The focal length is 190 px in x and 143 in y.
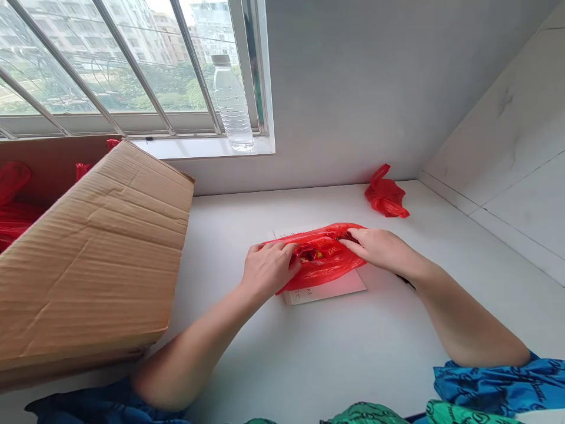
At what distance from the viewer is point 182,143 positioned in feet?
1.939

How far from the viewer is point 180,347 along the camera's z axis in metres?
0.233

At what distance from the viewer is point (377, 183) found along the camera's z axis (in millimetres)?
553

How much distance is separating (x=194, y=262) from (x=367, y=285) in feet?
1.504

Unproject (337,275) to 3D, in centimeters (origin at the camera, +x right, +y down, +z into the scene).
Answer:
(9.9, 15.0, 32.5)

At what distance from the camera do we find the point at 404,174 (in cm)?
64.7

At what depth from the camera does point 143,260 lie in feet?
0.837

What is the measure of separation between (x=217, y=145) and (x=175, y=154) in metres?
0.141

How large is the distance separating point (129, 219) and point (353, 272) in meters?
0.403

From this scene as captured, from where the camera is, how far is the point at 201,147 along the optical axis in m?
0.617

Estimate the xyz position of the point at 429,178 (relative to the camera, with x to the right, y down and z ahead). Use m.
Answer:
(0.514, -0.155, 0.610)

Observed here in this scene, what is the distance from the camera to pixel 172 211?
34.4cm

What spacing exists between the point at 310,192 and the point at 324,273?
16.00 inches

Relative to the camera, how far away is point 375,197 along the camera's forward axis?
52.7 centimetres

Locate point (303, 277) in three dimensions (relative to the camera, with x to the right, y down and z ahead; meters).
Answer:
(0.039, 0.154, 0.325)

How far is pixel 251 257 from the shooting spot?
12.83 inches
